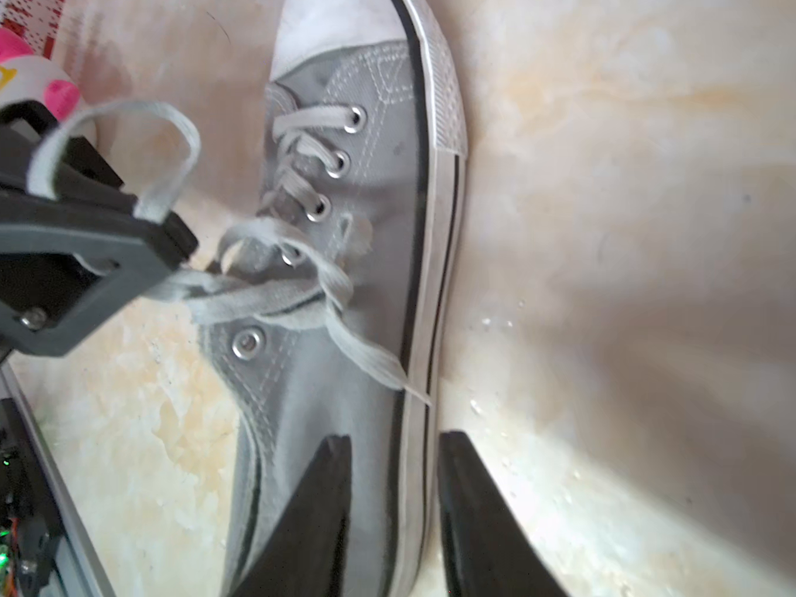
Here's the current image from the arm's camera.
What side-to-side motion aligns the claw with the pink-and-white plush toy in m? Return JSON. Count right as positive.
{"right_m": -0.312}

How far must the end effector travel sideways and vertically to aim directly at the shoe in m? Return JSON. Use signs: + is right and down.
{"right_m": -0.024, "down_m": -0.008}

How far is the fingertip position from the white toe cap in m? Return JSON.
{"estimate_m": 0.145}

